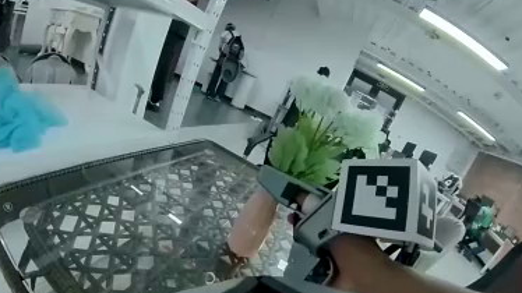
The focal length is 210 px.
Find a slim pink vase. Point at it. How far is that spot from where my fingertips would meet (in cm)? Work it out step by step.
Where the fingertips would meet: at (268, 274), depth ~ 11.0 cm
Slim pink vase: at (254, 221), depth ~ 30.0 cm
Forward = object depth - fingertip depth = 30.0 - 11.0 = 19.0 cm
Right of the fingertips ~ -0.7 cm
Down from the fingertips ~ 1.0 cm
Straight-line distance = sqrt(forward**2 + right**2 + down**2) = sqrt(19.0**2 + (-0.7)**2 + 1.0**2) = 19.0 cm
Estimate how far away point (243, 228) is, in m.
0.31
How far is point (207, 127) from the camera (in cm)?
215.7
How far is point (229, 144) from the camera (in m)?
2.33
